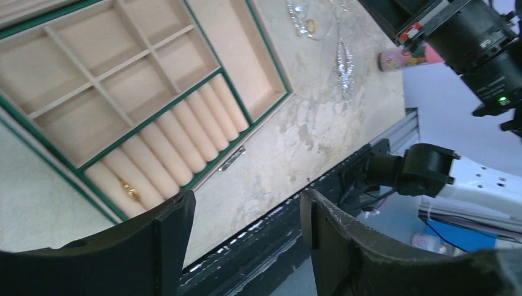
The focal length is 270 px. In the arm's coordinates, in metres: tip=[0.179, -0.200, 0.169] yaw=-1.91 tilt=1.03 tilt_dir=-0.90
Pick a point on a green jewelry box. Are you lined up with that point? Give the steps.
Green jewelry box: at (144, 81)
Where the gripper would land if lowered straight down: (173, 177)
Offset right in the image: about -0.021 m
Offset up in the image: about 0.081 m
Image right, in the arm's axes = (cos(yaw), sin(yaw)) = (cos(-1.91), sin(-1.91)) = (-0.333, -0.943)
Image up, in the arm's axes = (-sin(yaw), cos(yaw)) = (0.943, -0.333)
Move = offset right * image right + offset up * image up = -0.021 * (-0.333, -0.943) + 0.081 * (0.943, -0.333) = (0.083, -0.007) m
New position = tip + move = (0.179, -0.200) + (0.083, -0.007) = (0.262, -0.207) m
Distance to move = sqrt(0.083^2 + (-0.007)^2) = 0.083 m
Lined up (within 0.02 m)? 0.083 >= 0.02, so no
